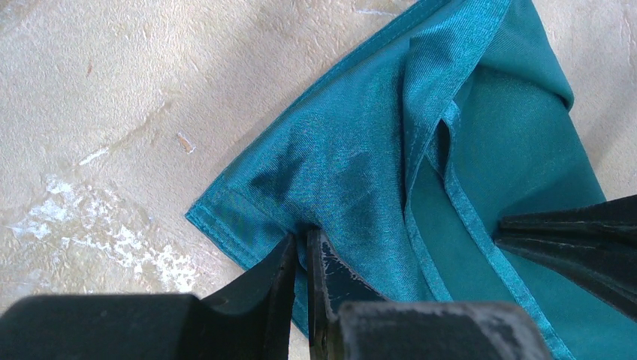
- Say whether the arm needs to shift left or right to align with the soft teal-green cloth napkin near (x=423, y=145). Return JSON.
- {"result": "right"}
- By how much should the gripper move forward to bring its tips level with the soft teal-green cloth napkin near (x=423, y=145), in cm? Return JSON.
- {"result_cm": 2.4}
